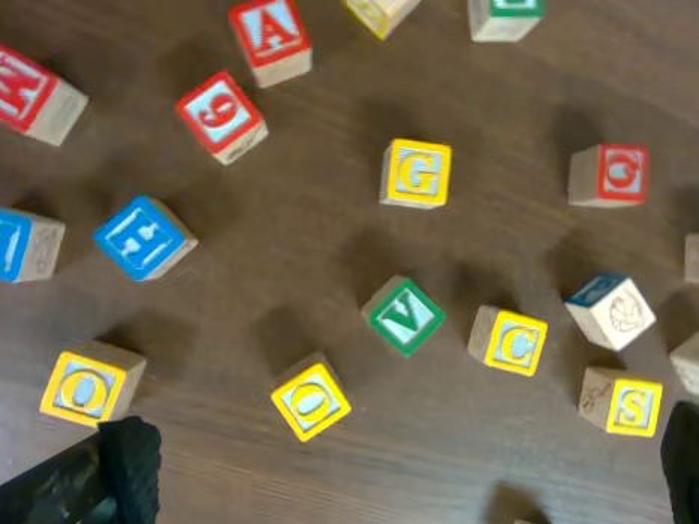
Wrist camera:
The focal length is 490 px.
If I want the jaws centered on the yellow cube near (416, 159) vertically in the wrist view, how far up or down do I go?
0.6 inches up

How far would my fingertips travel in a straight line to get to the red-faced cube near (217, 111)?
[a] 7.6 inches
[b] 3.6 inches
a

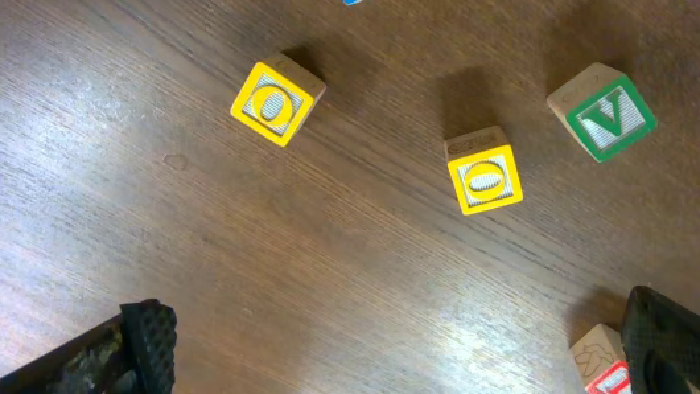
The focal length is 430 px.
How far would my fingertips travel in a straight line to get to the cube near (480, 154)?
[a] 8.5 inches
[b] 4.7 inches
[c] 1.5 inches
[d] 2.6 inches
b

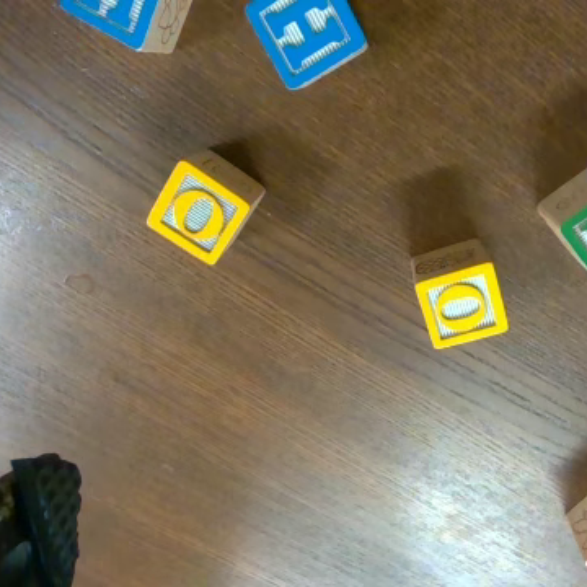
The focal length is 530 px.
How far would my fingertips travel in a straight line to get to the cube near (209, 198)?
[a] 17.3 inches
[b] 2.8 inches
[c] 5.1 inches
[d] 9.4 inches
c

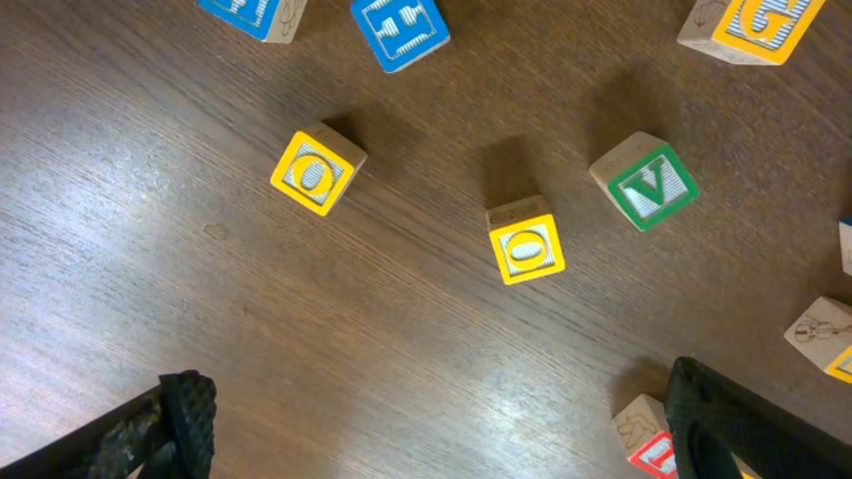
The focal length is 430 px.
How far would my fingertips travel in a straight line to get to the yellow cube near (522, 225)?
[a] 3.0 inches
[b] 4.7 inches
b

